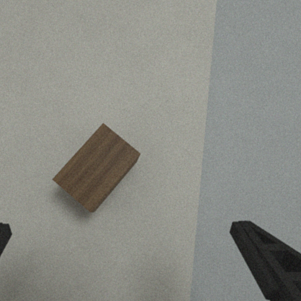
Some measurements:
With respect to the gripper, is the block located on the left or on the right?
Answer: Left.
How far should the end effector advance along its axis to be level with the block, in inches? No need to be exact.
Answer: Around 2 in.
